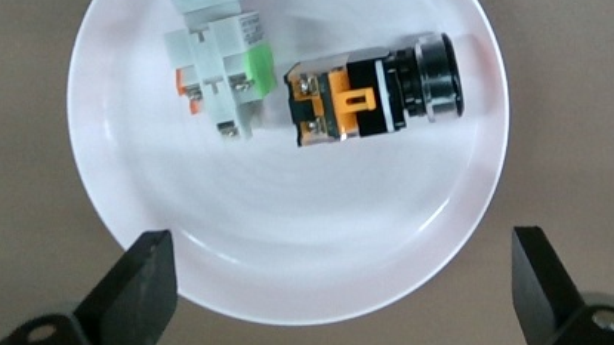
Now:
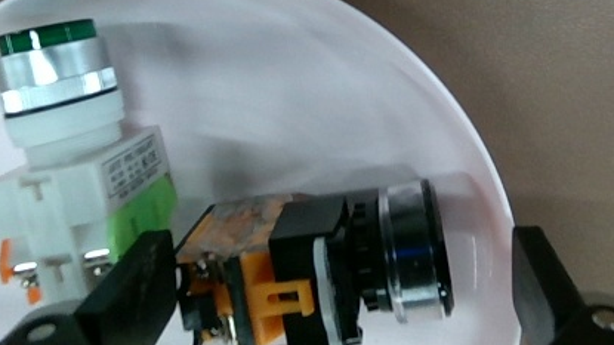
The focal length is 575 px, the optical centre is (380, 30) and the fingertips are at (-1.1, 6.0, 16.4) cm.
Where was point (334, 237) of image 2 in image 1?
[387, 61]
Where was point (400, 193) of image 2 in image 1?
[427, 40]
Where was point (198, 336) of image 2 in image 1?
[301, 130]
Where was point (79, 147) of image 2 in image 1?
[219, 12]
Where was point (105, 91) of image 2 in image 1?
out of view
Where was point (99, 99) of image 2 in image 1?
out of view
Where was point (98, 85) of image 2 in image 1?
out of view
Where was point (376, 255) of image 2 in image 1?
[414, 75]
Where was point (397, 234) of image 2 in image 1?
[428, 63]
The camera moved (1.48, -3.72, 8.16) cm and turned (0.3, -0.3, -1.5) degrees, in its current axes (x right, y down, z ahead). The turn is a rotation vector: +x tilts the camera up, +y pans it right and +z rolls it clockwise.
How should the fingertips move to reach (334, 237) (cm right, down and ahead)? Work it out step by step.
Match in image 1: (387, 61)
Lens distortion: small
With the camera's turn undone = (387, 61) rotated by (-0.3, 0.3, 1.5) degrees = (389, 64)
Parallax in y = 64 - 237 = -173 px
Pixels from centre = 64 - 30 = 34 px
Depth = (focal length * move down - pixels from centre * move ahead) / parallax = (575 * (-3.72) - 34 * 8.16) / (-173) = (-2139 - 277.44) / (-173) = -2416.44 / (-173) = 14.0 cm
Right of the camera = (x - centre x) * depth / focal length = (334 - 380) * 14.0 / 575 = -1.1 cm
Down from the camera = (y - centre y) * depth / focal length = (237 - 30) * 14.0 / 575 = 5.0 cm
Offset = (right, down, depth) - fingertips = (-1.1, 5.0, 14.0) - (-1.1, 6.0, 16.4) = (0.0, -1.0, -2.4) cm
If I closed now, would that point be between the fingertips? maybe
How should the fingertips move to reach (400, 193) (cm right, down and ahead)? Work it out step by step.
Match in image 1: (427, 40)
Lens distortion: small
With the camera's turn undone = (427, 40) rotated by (-0.3, 0.3, 1.5) degrees = (430, 44)
Parallax in y = 44 - 193 = -149 px
Pixels from centre = 44 - 30 = 14 px
Depth = (focal length * move down - pixels from centre * move ahead) / parallax = (575 * (-3.72) - 14 * 8.16) / (-149) = (-2139 - 114.24) / (-149) = -2253.24 / (-149) = 15.1 cm
Right of the camera = (x - centre x) * depth / focal length = (400 - 380) * 15.1 / 575 = 0.5 cm
Down from the camera = (y - centre y) * depth / focal length = (193 - 30) * 15.1 / 575 = 4.3 cm
Offset = (right, down, depth) - fingertips = (0.5, 4.3, 15.1) - (-1.1, 6.0, 16.4) = (1.6, -1.7, -1.3) cm
If I closed now, would that point be between the fingertips? no
